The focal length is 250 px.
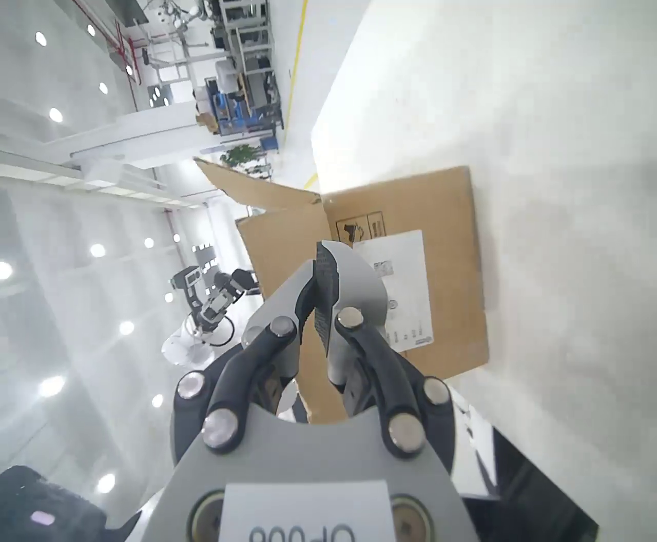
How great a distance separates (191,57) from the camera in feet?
14.92

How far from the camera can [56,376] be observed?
307.6cm

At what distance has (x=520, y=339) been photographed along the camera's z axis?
23.4 cm

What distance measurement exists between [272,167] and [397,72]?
6.82m

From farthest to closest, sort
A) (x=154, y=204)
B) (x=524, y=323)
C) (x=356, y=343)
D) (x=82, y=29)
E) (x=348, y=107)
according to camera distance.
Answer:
(x=154, y=204), (x=82, y=29), (x=348, y=107), (x=524, y=323), (x=356, y=343)

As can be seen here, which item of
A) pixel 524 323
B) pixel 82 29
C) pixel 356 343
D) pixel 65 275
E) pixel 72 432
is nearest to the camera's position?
pixel 356 343

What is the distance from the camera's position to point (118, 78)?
5019mm

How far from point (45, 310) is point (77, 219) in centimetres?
165.5

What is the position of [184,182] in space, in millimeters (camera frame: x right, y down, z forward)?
(-3622, -2207, 6635)

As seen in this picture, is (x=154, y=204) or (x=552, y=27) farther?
(x=154, y=204)

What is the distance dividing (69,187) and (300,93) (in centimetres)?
411.2

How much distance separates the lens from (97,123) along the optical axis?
4.31 m

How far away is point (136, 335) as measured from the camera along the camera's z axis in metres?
4.73

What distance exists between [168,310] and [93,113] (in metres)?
4.26

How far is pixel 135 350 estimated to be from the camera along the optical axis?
15.157 ft

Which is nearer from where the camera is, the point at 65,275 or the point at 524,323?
the point at 524,323

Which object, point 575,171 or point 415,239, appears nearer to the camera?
point 575,171

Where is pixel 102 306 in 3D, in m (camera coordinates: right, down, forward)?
(-3.688, 0.727, 4.129)

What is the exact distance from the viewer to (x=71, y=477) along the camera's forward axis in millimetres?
2864

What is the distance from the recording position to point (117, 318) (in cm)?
437.7

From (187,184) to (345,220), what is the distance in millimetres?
7679

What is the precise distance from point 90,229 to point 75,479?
3783mm

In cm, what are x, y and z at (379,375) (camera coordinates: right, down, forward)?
(1.7, 3.2, 6.9)
